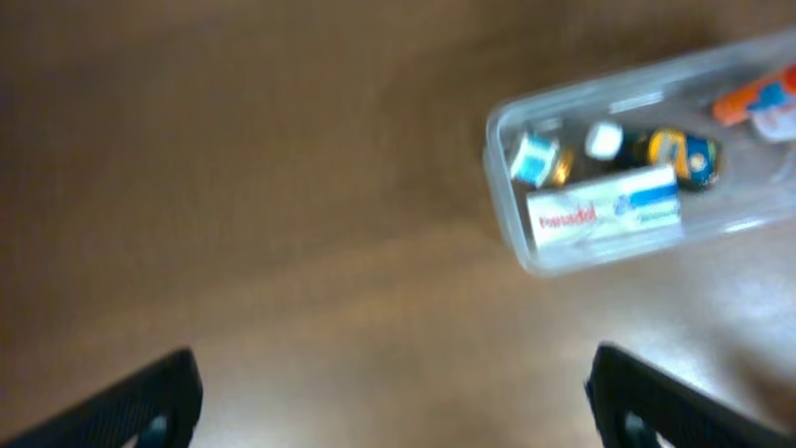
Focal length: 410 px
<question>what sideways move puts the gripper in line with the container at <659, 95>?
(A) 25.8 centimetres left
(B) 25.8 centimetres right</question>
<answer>B</answer>
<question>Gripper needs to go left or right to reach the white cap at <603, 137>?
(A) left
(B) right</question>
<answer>B</answer>
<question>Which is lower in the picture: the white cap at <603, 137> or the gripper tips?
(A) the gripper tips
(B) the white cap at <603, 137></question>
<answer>A</answer>
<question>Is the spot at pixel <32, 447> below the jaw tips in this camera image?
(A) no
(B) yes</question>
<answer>B</answer>
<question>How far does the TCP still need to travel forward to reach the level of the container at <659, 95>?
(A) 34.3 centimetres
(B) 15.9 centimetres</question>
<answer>A</answer>
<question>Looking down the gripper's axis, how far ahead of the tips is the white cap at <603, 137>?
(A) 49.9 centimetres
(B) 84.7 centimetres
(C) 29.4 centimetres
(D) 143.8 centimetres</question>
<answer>C</answer>
